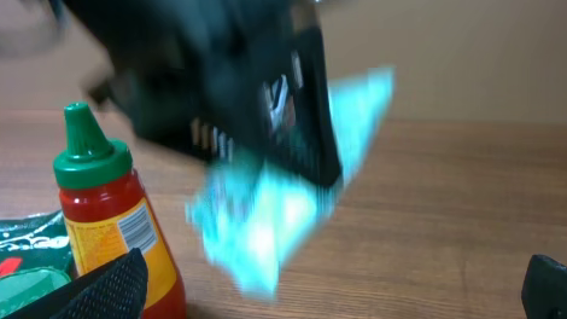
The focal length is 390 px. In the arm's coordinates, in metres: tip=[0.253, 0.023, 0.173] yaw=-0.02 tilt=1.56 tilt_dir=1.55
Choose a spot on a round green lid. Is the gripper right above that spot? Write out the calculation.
Round green lid: at (93, 161)
Spot straight below the gripper: below the image
Error right in the image ≈ -0.138 m
Error up in the image ≈ 0.119 m
Image right, in the arm's axes = (cos(yaw), sin(yaw)) = (cos(-0.02), sin(-0.02)) = (1.000, -0.020)
Image up, in the arm's axes = (-sin(yaw), cos(yaw)) = (0.020, 1.000)
Move = error right × image right + error up × image up = -0.138 × (1.000, -0.020) + 0.119 × (0.020, 1.000) = (-0.136, 0.122) m
Goal = tip + move = (0.253, 0.023) + (-0.136, 0.122) = (0.117, 0.145) m
Length of the move = √((-0.136)² + 0.122²) = 0.183 m
Lined up (within 0.02 m)? 0.183 ≥ 0.02, so no
